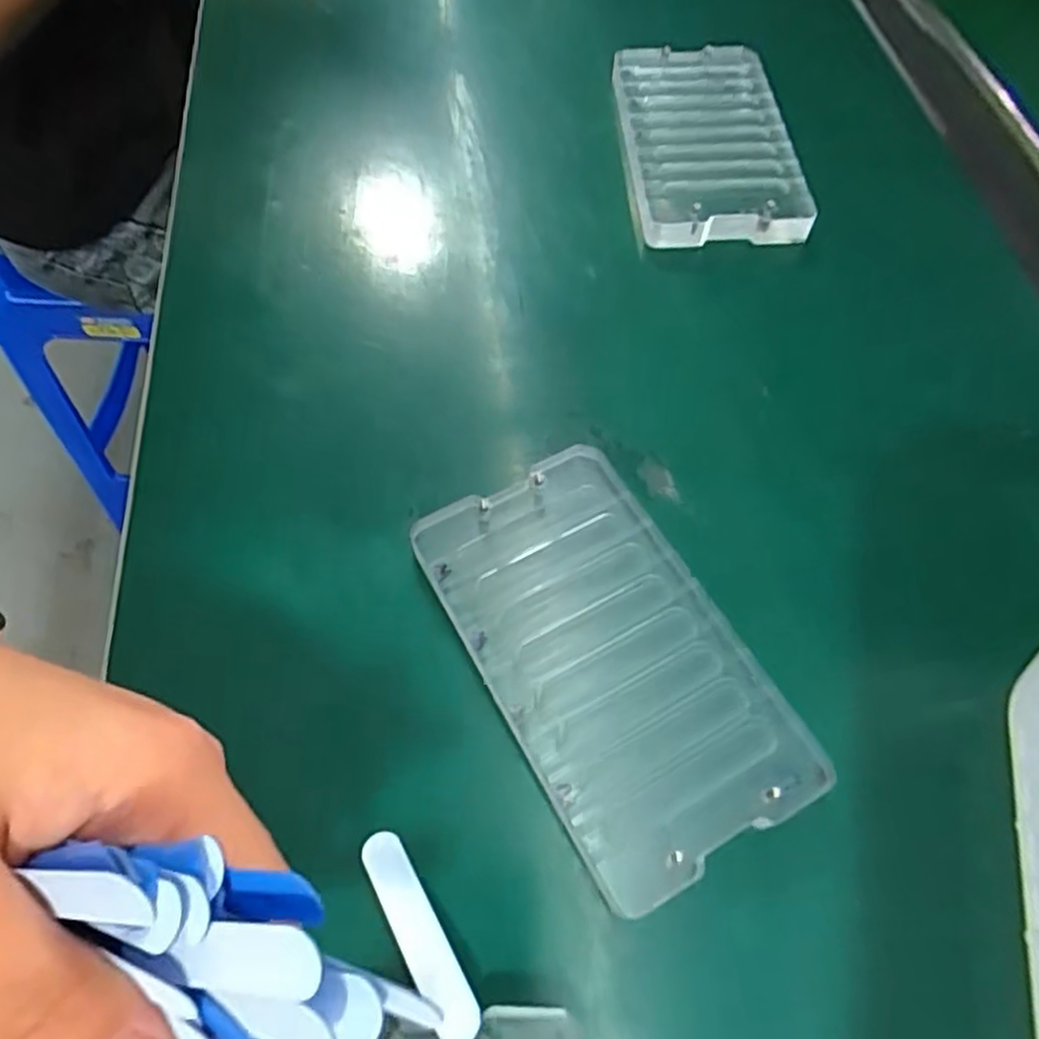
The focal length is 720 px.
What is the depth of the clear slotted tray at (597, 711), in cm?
20.7
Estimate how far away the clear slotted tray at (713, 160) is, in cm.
31.9
